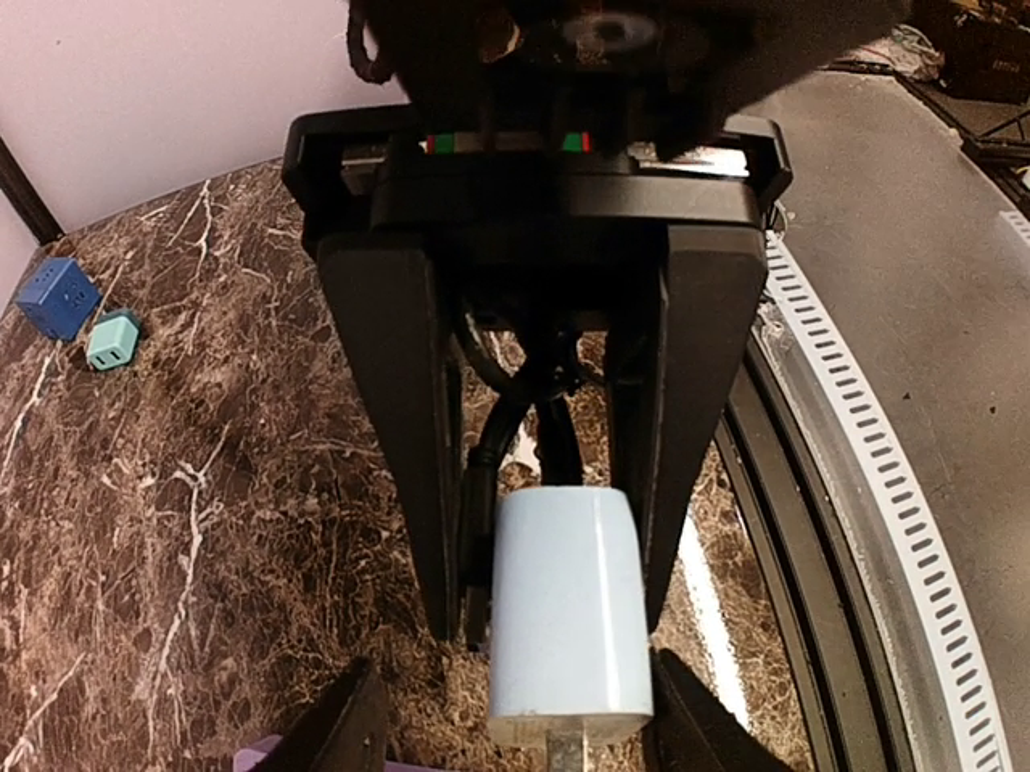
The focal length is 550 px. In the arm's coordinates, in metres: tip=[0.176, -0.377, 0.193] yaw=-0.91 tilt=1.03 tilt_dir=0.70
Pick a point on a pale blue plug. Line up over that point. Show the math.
Pale blue plug: at (570, 603)
Going straight down, the gripper lands at: (515, 681)
Gap right in the picture: about 0.011 m
Gap up in the picture: about 0.011 m
Picture right, in the arm's axes = (cos(yaw), sin(yaw)) = (cos(-0.91), sin(-0.91)) = (0.614, -0.790)
Picture up, in the arm's axes = (-sin(yaw), cos(yaw)) = (0.790, 0.614)
Move = gap right * picture right + gap up * picture up = 0.011 * (0.614, -0.790) + 0.011 * (0.790, 0.614) = (0.015, -0.002) m
Goal = tip + move = (0.176, -0.377) + (0.015, -0.002) = (0.191, -0.379) m
Distance to move = sqrt(0.015^2 + (-0.002)^2) = 0.015 m
Lined up already (within 0.02 m)? 0.015 < 0.02, so yes
